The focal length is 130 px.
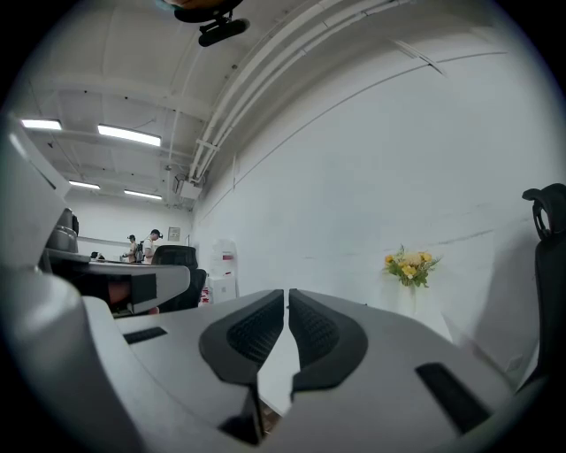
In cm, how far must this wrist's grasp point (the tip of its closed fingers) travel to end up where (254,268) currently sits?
131.0

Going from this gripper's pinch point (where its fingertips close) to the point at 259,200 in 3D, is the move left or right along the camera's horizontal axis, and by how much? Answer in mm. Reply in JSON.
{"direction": "left", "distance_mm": 272}

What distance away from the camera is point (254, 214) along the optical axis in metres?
1.43

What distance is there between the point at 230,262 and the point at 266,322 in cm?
174.4

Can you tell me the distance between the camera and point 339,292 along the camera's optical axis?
68.6 centimetres

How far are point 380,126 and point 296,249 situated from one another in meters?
0.97

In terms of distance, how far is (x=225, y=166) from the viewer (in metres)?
2.46

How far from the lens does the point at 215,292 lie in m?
1.35

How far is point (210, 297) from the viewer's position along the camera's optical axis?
55.11 inches

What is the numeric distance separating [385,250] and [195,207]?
18.495ft

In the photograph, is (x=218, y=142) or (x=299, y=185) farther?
(x=218, y=142)

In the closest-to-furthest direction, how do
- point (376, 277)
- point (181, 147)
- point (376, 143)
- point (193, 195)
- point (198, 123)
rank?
point (376, 277) → point (376, 143) → point (198, 123) → point (181, 147) → point (193, 195)

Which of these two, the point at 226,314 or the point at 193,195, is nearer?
the point at 226,314

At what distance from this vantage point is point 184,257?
0.85 meters

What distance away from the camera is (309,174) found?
946 millimetres

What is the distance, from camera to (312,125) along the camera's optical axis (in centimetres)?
98.4

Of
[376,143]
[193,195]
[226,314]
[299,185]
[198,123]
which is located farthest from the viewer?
[193,195]

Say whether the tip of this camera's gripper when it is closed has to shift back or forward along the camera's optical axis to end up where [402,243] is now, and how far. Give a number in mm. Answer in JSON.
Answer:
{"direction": "forward", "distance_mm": 394}

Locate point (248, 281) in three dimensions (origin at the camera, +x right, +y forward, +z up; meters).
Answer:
(-0.415, 1.373, -0.632)

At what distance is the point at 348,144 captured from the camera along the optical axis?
74.9 centimetres

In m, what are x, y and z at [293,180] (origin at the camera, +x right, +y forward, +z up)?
(0.059, 1.065, 0.362)

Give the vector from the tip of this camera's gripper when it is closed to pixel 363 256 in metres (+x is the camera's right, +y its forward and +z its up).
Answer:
(0.409, 0.519, -0.112)

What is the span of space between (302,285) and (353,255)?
41.5 centimetres

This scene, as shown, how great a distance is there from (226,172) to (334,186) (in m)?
2.22

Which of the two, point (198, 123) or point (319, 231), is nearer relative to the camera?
point (319, 231)

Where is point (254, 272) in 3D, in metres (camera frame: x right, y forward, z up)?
(-0.323, 1.304, -0.489)

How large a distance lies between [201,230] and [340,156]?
12.254 ft
